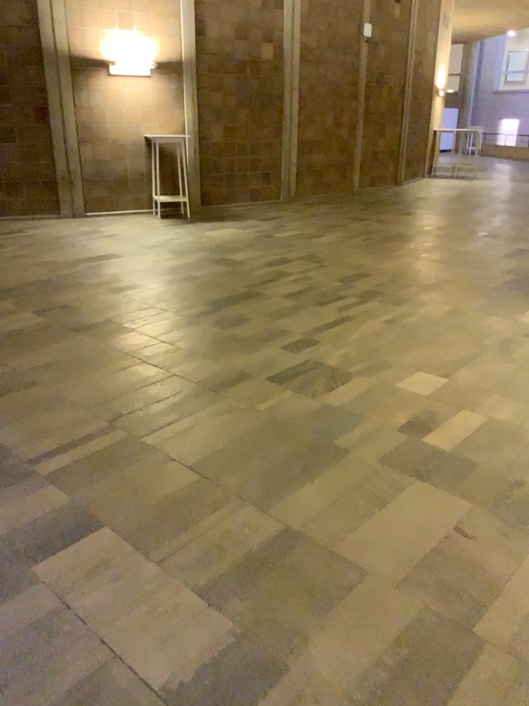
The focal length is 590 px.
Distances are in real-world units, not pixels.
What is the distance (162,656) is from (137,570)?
14.0 inches

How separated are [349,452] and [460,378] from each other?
1.12m

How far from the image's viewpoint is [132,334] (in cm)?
410

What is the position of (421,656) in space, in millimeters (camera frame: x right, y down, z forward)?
(446, 876, 1653)

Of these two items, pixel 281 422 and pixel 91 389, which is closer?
pixel 281 422

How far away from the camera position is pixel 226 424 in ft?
9.56

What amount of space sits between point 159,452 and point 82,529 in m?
0.58

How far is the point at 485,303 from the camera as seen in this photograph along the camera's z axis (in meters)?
4.77

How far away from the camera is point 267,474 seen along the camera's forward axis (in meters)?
2.51

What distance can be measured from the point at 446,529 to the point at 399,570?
0.99 ft

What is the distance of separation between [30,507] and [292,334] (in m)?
2.26

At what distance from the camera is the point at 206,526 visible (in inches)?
85.8

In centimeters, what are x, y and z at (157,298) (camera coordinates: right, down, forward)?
(-89, -40, 491)

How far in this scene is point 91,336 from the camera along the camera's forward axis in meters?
4.03

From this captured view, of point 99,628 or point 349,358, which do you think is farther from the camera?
point 349,358

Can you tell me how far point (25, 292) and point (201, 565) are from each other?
3.66 meters

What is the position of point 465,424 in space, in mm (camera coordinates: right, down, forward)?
(1002, 393, 2904)

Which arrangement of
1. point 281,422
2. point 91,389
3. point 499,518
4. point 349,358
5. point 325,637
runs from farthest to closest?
point 349,358 → point 91,389 → point 281,422 → point 499,518 → point 325,637

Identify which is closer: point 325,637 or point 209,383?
point 325,637

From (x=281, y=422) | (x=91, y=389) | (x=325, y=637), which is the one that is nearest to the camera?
(x=325, y=637)

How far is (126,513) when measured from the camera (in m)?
2.25

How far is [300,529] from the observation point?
2.16m

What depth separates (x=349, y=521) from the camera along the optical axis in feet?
7.23
